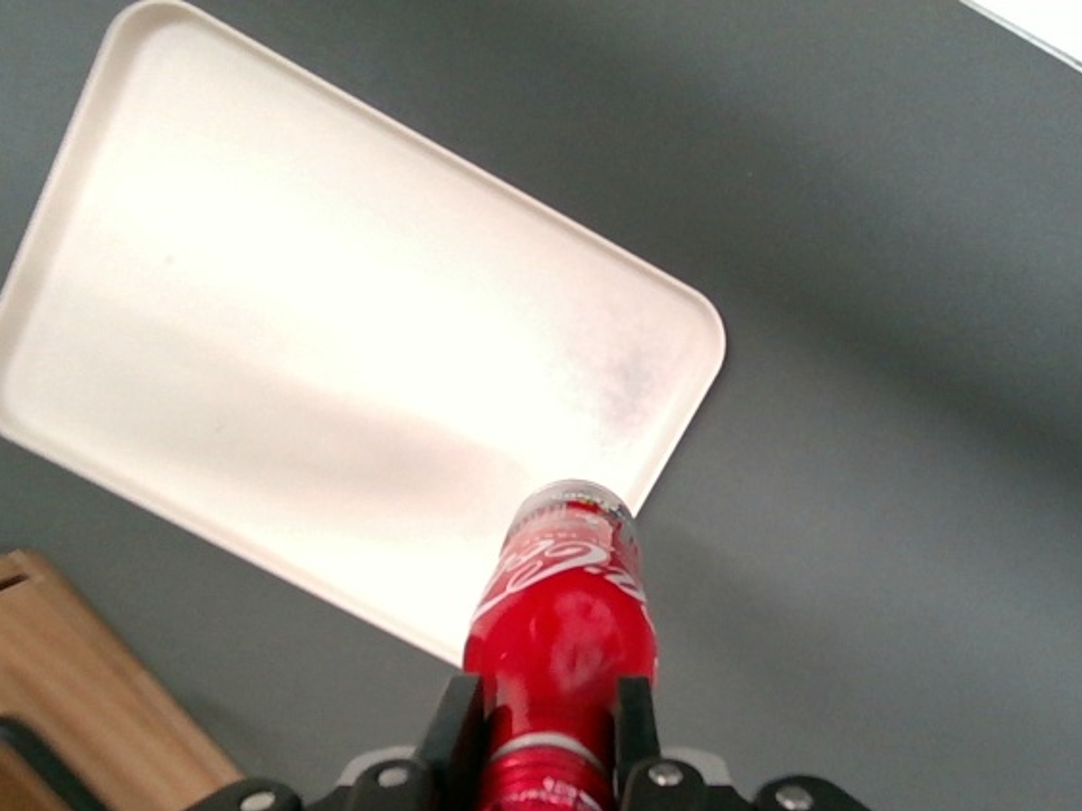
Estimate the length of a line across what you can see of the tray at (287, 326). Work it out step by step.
Actual span ≈ 27.0 cm
Edge pixels: (219, 544), (442, 150)
Span in the image = √((442 − 219)² + (544 − 150)²) = 453 px
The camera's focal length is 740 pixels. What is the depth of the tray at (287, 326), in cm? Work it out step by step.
Depth = focal length × actual span ÷ span in the image = 740 × 27.0 ÷ 453 = 44.1 cm
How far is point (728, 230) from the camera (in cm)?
42.6
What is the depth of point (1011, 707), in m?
0.482
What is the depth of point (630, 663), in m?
0.165
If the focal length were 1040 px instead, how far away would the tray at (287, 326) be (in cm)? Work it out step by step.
Depth = focal length × actual span ÷ span in the image = 1040 × 27.0 ÷ 453 = 62.0 cm
